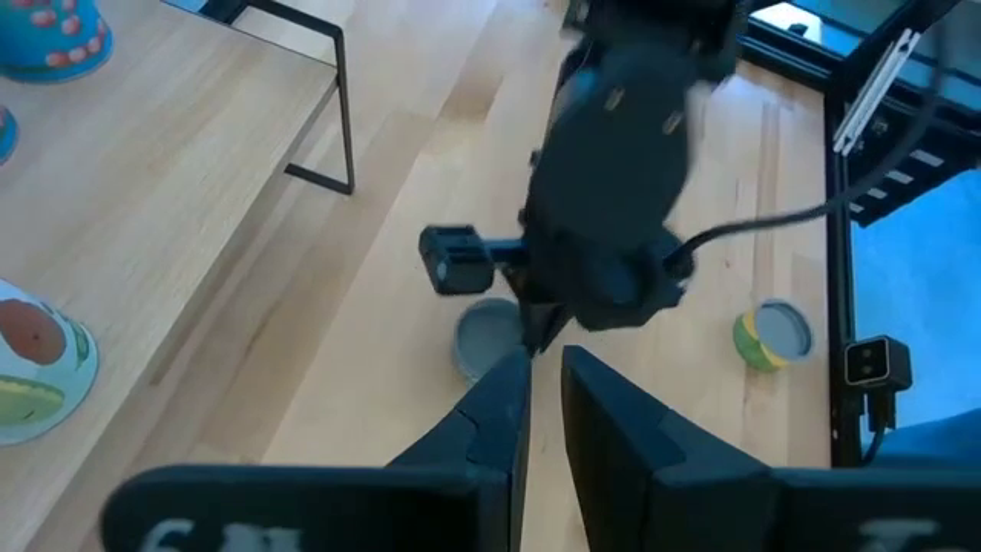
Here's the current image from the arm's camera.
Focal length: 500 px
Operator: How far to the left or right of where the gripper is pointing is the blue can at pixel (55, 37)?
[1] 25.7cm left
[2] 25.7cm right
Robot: [1] 25.7cm left
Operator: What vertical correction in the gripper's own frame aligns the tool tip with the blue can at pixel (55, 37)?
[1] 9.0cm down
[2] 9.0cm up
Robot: [2] 9.0cm up
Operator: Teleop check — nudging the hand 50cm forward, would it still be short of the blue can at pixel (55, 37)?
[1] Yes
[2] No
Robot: [2] No
